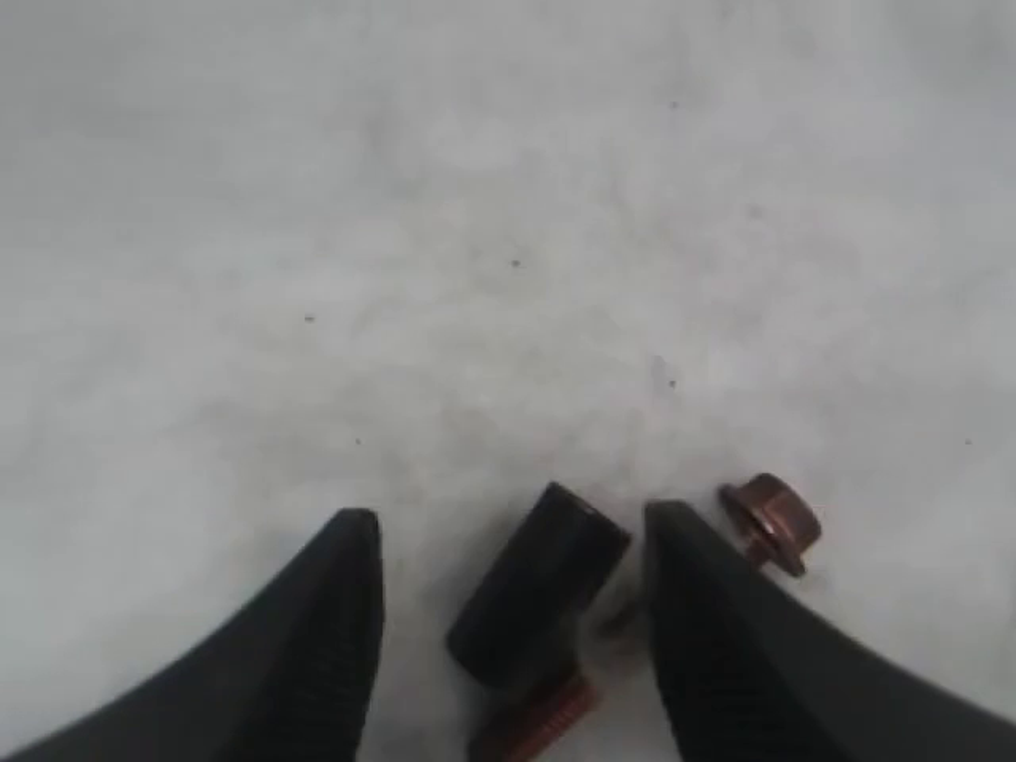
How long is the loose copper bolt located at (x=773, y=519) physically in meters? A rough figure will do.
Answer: It measures roughly 0.02 m.
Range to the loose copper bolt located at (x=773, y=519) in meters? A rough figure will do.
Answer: 0.14 m from the camera.
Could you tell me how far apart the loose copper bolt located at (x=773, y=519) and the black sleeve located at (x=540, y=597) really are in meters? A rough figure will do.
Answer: Estimated: 0.04 m.
